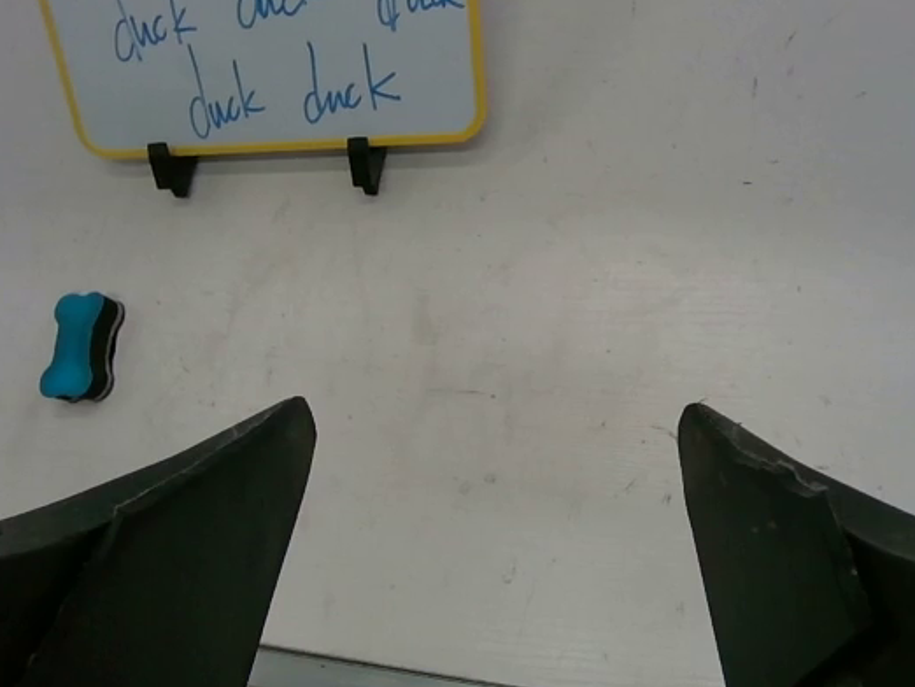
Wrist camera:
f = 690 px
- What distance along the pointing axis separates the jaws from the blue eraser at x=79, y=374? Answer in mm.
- 178 mm forward.
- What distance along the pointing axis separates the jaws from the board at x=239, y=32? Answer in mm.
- 344 mm forward.
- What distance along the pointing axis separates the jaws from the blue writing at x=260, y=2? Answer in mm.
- 350 mm forward.
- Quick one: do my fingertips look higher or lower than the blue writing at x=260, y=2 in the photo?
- The fingertips are lower in the photo.
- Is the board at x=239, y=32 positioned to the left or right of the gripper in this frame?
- From what I can see, left.
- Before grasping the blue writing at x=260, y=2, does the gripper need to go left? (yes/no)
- Yes.
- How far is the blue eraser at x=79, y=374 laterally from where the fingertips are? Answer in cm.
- Roughly 28.2 cm to the left.
